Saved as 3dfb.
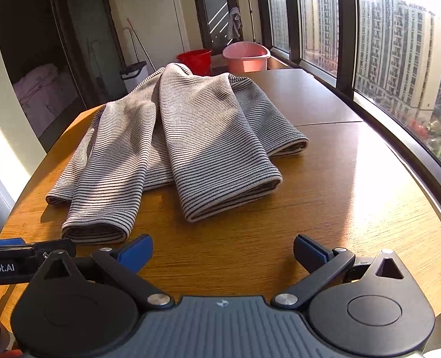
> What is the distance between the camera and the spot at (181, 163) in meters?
I'd estimate 0.232 meters.
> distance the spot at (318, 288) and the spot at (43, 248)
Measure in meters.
Roughly 0.183 meters in a straight line.
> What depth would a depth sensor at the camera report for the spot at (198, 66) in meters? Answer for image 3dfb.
Approximately 1.775 meters.
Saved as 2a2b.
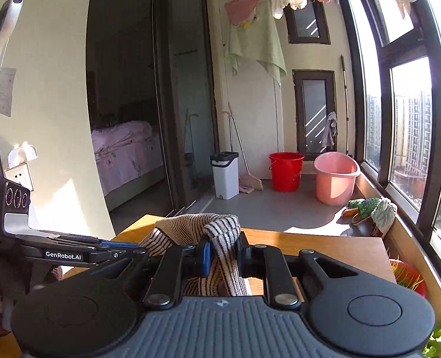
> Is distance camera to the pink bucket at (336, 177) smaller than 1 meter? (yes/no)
no
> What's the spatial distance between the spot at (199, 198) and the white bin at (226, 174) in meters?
0.329 meters
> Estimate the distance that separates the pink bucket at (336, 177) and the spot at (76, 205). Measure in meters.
It's about 1.660 meters.
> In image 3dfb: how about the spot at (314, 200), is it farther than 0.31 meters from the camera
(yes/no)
no
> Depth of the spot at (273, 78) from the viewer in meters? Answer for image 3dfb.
That's 0.409 meters.
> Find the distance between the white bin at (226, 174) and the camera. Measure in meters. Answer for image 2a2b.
It's 1.845 meters away.
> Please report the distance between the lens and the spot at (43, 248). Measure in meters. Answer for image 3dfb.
Maybe 0.119 meters.
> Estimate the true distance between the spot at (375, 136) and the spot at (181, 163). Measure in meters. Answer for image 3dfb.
Approximately 0.256 meters.
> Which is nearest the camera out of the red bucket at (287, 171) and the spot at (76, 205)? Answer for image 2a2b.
The spot at (76, 205), it seems.
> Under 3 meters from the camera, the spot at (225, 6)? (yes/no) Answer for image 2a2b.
yes
